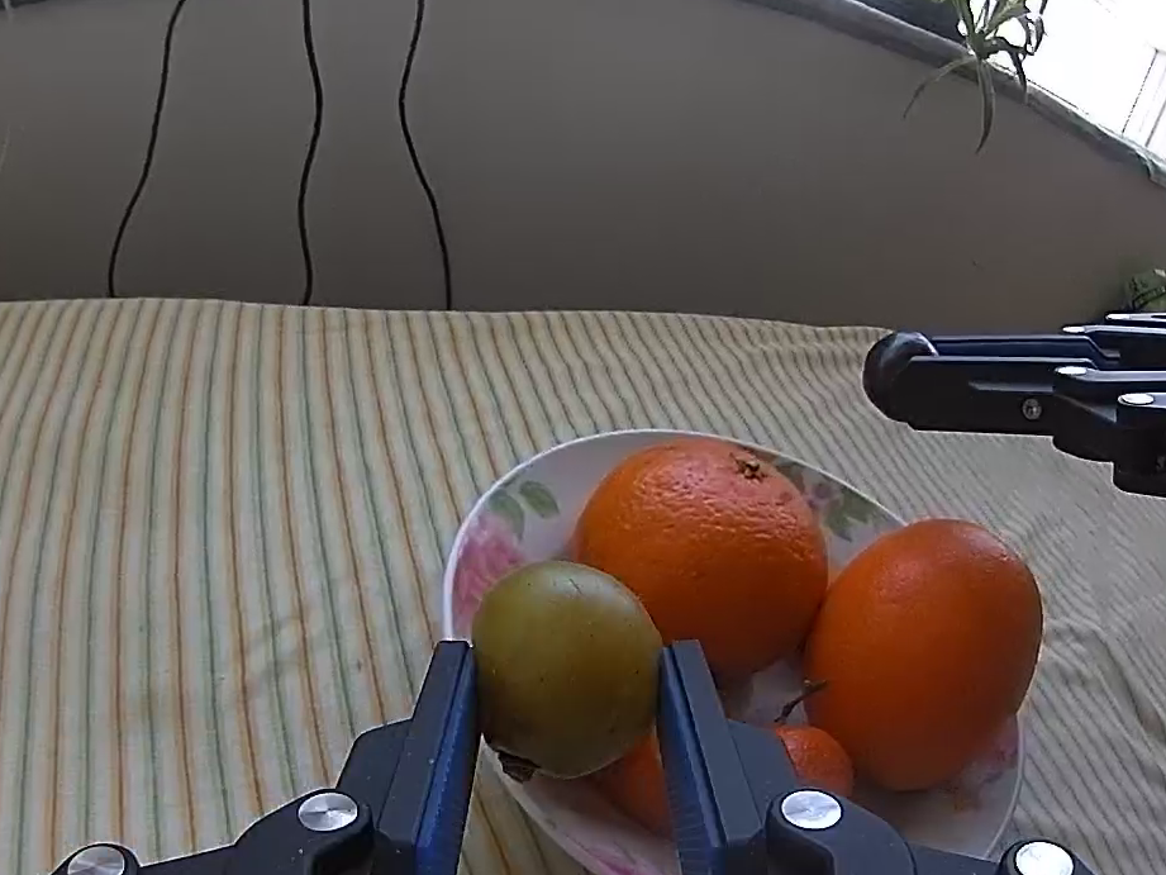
Would a 10 millimetres slot accommodate the yellow-green round fruit located at column 566, row 652 widthwise? Reply YES or NO.

NO.

I need the actual distance from the yellow-green round fruit located at column 566, row 652 to the floral plate located at column 523, row 521, not the on-screen one. A rough figure will do. Tell me briefly.

Around 123 millimetres, point to point.

